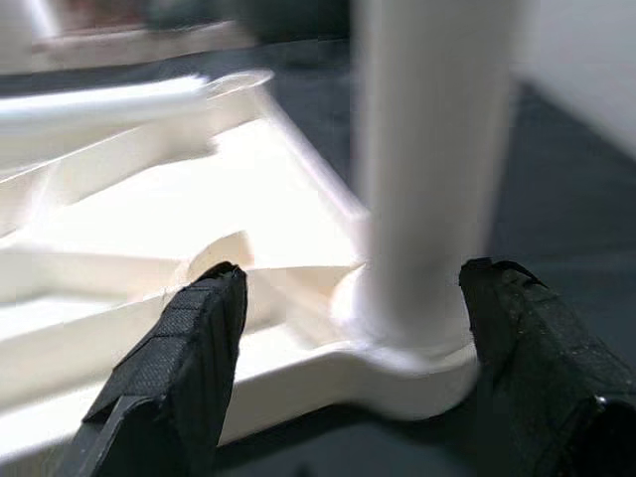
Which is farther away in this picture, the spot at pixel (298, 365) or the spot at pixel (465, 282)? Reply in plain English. The spot at pixel (298, 365).
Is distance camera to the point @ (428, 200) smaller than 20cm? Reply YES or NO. YES.
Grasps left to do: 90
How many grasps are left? 90 grasps
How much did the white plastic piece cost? I can't tell its price from the photo.
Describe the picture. Two black gripper fingers are on either side of a thick white cylinder at the corner of a white, ridged, tray-like piece, with a dark surface behind it.
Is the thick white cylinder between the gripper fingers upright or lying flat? It is standing upright.
